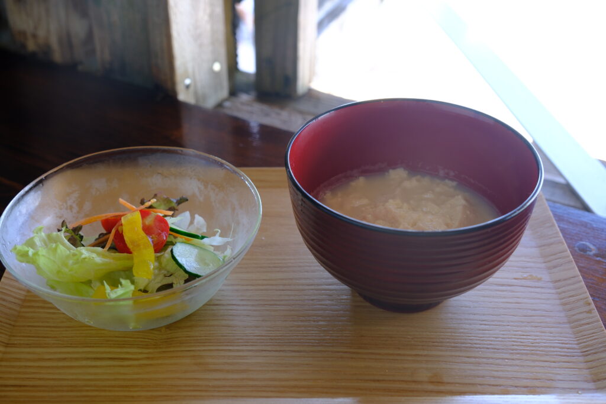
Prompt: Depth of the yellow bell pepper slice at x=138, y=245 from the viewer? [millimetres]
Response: Approximately 394 millimetres.

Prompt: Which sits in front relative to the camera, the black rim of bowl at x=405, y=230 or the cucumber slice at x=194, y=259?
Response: Should be the black rim of bowl.

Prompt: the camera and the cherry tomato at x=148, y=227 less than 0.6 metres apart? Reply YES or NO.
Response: YES.

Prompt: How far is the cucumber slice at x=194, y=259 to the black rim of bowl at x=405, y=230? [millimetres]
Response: roughly 111 millimetres

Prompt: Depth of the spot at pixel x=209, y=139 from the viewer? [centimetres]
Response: Roughly 57 centimetres.

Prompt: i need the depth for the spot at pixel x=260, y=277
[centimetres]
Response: Approximately 42 centimetres.

